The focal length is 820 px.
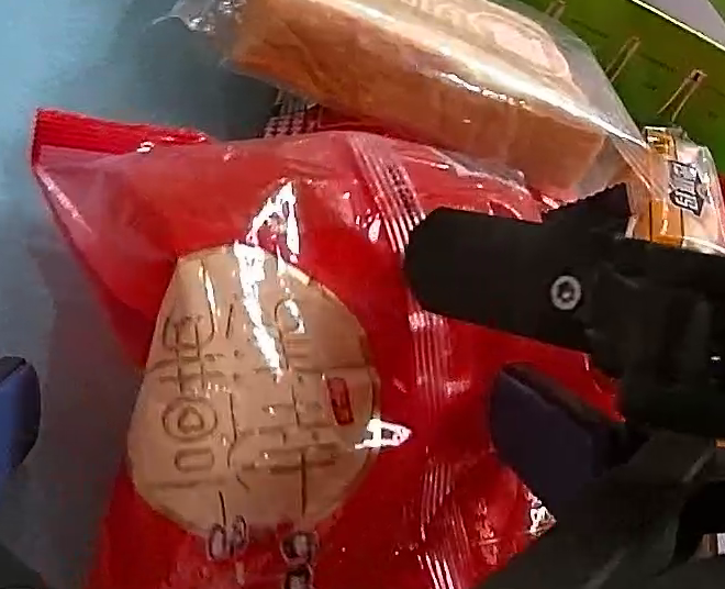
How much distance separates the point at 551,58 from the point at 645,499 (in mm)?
187

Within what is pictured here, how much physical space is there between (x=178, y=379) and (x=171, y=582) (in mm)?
33

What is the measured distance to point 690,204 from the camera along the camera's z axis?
0.246 meters

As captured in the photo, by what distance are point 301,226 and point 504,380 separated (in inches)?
1.77

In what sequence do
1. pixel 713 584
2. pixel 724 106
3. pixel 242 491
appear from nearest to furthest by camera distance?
pixel 713 584, pixel 242 491, pixel 724 106

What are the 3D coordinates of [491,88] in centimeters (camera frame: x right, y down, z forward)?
(3.6, -5.5, 21.6)

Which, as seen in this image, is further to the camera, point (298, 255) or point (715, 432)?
point (298, 255)

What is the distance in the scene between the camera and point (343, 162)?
0.158 metres

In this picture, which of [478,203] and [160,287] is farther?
[478,203]

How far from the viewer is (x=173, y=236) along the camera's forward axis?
0.143 metres

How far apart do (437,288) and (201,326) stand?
3.8 centimetres

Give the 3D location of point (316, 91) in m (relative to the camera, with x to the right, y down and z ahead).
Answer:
(-0.011, -0.052, 0.206)

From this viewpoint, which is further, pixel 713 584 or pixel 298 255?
pixel 298 255

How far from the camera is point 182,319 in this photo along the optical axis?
133 mm

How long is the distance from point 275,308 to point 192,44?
0.157 meters

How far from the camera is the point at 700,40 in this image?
0.296 metres

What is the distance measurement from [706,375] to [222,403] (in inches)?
2.86

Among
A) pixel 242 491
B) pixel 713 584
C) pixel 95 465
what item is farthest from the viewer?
pixel 95 465

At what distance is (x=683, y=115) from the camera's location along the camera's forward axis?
1.066 ft

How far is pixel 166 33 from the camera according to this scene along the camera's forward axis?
0.260 metres

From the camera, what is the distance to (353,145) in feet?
0.535

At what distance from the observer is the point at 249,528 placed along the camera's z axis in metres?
0.125

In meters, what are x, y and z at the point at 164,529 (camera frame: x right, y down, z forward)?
(-0.030, 0.038, 0.124)
